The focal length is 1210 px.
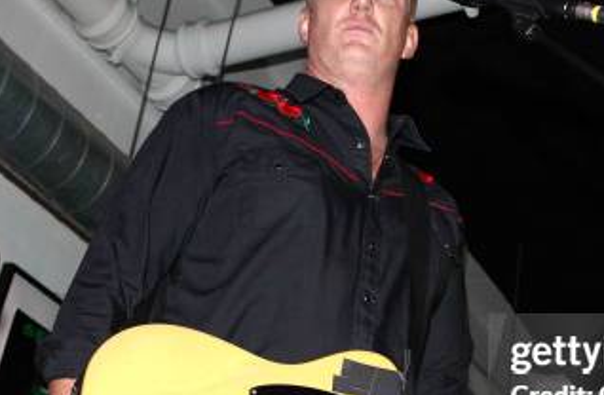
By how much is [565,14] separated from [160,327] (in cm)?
116

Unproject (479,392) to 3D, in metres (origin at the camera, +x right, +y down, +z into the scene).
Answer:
(1.43, 1.57, 9.65)

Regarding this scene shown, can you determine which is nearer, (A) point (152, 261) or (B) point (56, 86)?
(A) point (152, 261)

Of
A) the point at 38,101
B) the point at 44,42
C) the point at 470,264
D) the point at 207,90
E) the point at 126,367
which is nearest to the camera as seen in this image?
the point at 126,367

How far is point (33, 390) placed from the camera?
19.4 feet

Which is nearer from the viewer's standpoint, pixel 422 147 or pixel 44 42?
pixel 422 147

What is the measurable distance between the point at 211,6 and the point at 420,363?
4.91 m

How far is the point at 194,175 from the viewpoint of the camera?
8.41 feet

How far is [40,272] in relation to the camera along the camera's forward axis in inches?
248

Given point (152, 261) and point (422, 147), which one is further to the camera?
point (422, 147)

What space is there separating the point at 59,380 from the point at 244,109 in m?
0.75

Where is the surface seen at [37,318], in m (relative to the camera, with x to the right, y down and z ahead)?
(-1.32, 0.61, 6.12)

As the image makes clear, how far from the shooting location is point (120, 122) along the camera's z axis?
6.97m

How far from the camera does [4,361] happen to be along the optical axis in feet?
19.0

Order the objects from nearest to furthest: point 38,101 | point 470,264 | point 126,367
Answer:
point 126,367 → point 38,101 → point 470,264

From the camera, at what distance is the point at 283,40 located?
6.55 meters

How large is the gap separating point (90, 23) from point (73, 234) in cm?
113

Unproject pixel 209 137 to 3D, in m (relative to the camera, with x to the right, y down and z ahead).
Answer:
(-0.20, -0.13, 2.63)

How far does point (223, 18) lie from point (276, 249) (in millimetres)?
5023

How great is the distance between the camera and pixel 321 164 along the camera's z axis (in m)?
2.66

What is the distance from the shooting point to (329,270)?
2.46 m

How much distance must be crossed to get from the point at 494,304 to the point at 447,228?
24.6 feet

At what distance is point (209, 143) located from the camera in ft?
8.60
